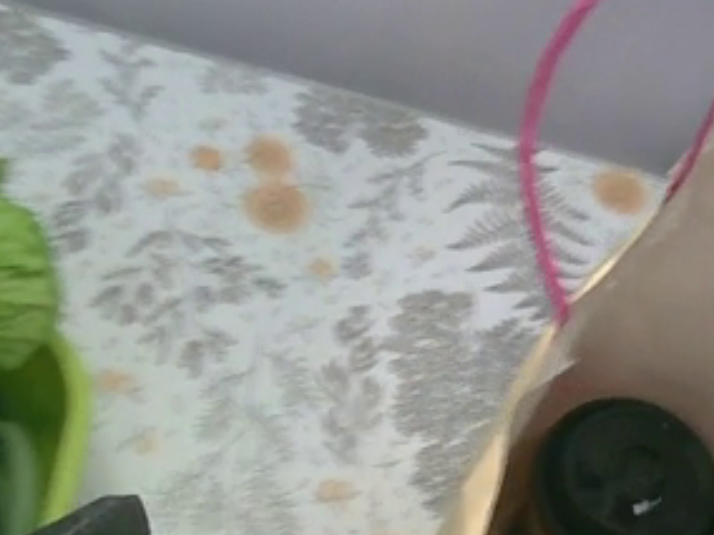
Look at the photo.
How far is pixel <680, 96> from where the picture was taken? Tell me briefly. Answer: Depth: 27.3 in.
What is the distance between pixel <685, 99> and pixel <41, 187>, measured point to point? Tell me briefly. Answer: Somewhere around 16.9 in.
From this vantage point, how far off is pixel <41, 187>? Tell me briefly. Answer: Looks like 23.6 in.
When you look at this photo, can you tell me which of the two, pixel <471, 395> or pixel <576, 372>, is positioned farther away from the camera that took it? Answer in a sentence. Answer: Pixel <471, 395> is further.
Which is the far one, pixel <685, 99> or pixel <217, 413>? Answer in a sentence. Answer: Pixel <685, 99> is the farther one.
